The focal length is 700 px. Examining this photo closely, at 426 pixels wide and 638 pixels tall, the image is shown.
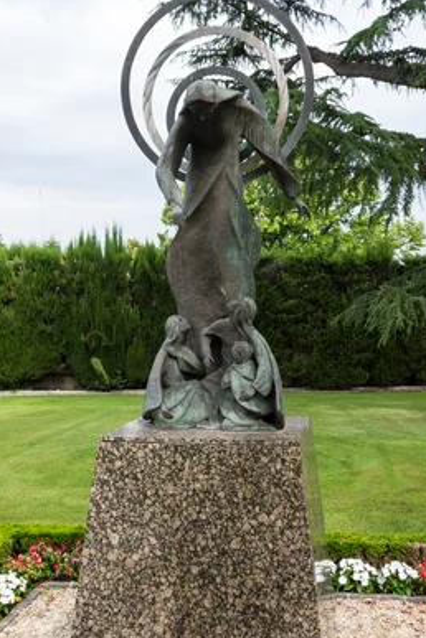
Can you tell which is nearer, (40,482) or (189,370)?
(189,370)

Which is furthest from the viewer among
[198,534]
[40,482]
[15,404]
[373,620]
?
[15,404]

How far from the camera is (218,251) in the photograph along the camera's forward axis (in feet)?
11.4

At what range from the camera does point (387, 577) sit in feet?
14.8

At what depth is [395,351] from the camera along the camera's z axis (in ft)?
47.9

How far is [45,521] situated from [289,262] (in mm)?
9824

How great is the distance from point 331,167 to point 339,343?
4799 mm

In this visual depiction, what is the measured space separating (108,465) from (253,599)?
0.83m

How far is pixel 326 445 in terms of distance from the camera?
28.2ft

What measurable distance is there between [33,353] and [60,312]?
1.08m

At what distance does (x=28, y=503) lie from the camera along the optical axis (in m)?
6.37

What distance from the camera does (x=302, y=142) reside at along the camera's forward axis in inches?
395

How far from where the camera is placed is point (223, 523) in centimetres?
296

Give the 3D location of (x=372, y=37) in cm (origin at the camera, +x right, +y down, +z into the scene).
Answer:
(234, -415, 1034)

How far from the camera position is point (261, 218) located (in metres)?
28.0

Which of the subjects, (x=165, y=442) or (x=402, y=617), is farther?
(x=402, y=617)

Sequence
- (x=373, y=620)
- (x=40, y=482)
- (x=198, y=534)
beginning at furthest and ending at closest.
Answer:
1. (x=40, y=482)
2. (x=373, y=620)
3. (x=198, y=534)

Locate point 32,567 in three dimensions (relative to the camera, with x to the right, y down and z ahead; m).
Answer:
(-1.22, 1.68, 4.68)

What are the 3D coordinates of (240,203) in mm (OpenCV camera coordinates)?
(137, -585, 3548)

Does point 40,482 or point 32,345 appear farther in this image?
point 32,345

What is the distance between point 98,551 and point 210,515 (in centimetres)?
53

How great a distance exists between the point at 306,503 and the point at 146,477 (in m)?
0.69

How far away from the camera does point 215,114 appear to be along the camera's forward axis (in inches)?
135
